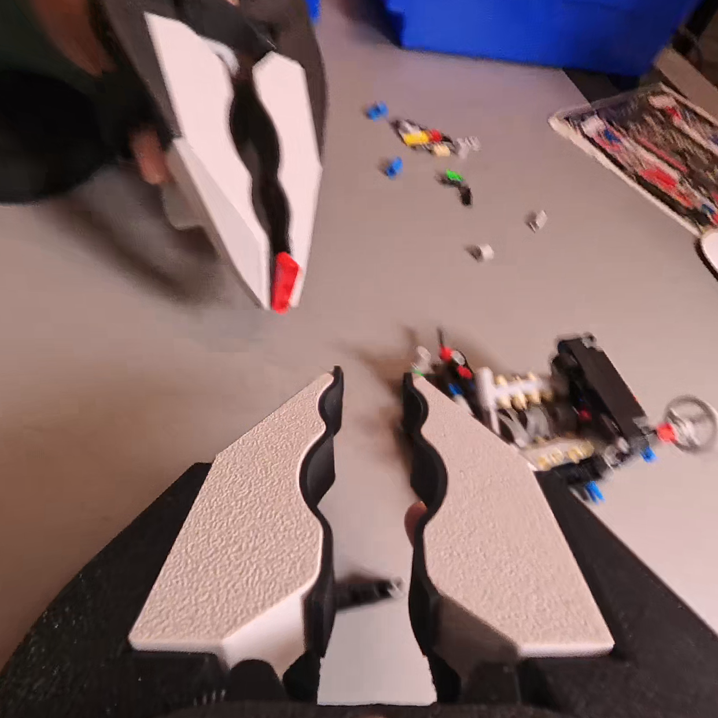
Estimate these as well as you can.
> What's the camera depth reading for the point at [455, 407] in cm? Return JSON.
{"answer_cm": 11.3}
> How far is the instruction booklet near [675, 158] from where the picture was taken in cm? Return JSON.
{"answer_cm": 42.3}
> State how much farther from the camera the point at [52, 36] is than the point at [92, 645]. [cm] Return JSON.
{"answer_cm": 17.9}
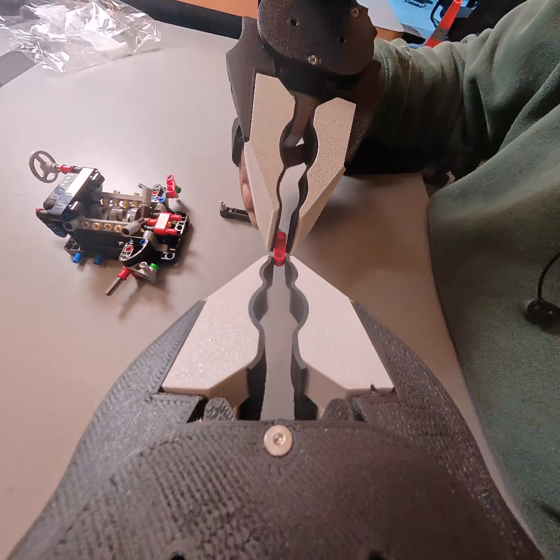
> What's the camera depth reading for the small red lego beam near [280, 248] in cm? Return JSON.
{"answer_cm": 14.8}
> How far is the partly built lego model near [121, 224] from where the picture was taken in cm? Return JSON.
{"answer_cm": 18.0}
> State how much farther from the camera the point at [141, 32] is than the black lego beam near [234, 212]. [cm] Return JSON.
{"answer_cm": 15.8}
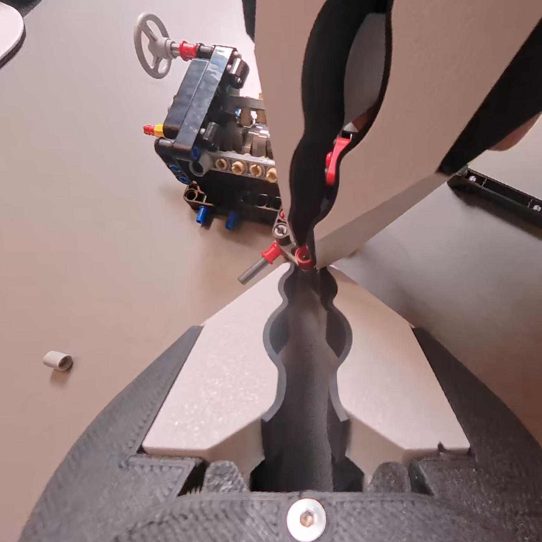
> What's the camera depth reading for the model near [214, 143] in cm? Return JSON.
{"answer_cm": 13.8}
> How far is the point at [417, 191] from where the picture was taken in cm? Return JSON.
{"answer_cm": 7.6}
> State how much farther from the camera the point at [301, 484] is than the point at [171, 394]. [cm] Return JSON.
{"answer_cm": 4.8}
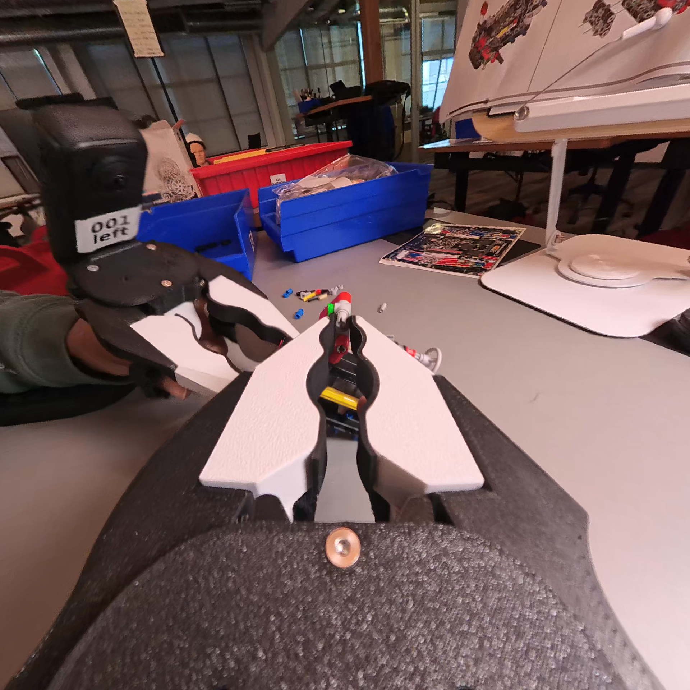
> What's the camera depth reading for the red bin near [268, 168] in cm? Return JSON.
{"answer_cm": 72.7}
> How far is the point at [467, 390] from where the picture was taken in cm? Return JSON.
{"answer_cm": 23.2}
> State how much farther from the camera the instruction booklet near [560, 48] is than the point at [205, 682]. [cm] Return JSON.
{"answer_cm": 22.1}
